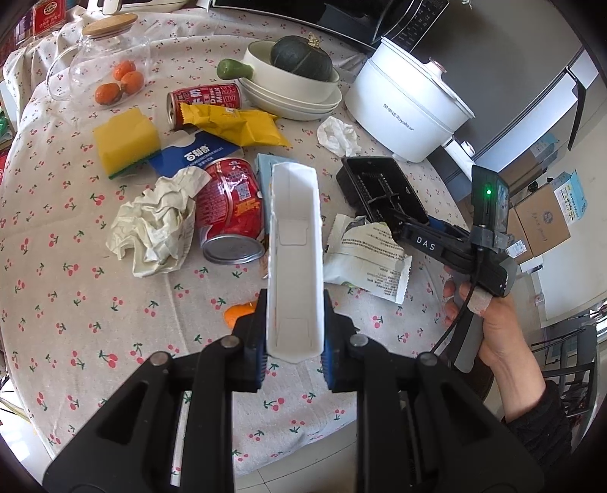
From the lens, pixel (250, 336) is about 8.1cm away.
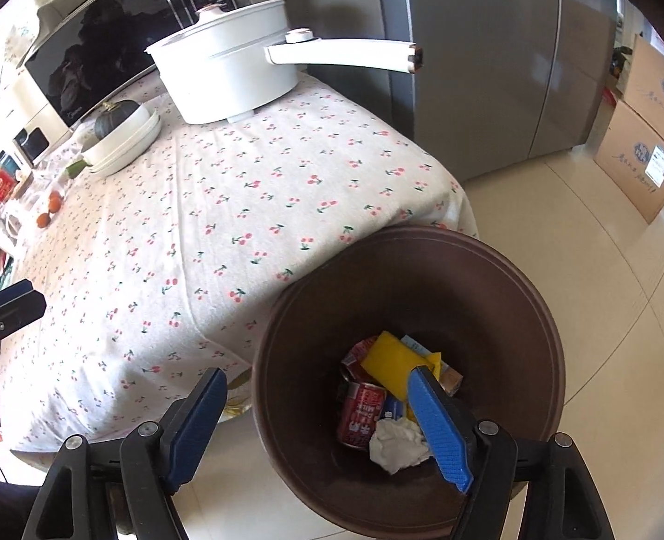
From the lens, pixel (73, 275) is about 28.0cm away.
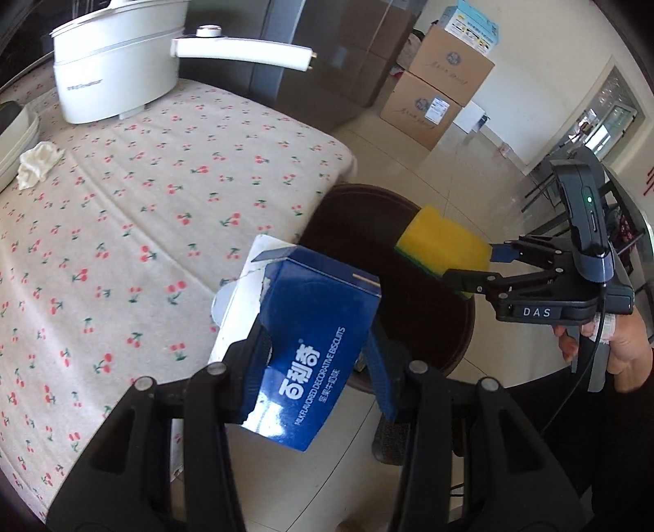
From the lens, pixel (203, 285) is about 16.4cm away.
